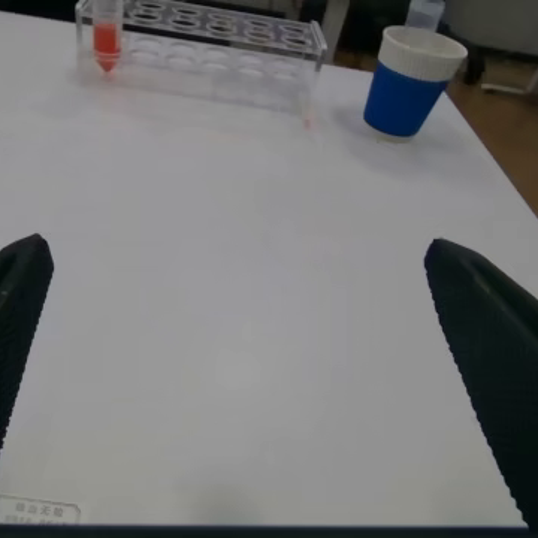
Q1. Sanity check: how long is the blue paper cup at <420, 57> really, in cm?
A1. 10.2 centimetres

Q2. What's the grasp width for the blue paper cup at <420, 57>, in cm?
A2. 6.4 centimetres

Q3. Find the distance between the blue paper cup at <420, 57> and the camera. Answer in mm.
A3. 436 millimetres

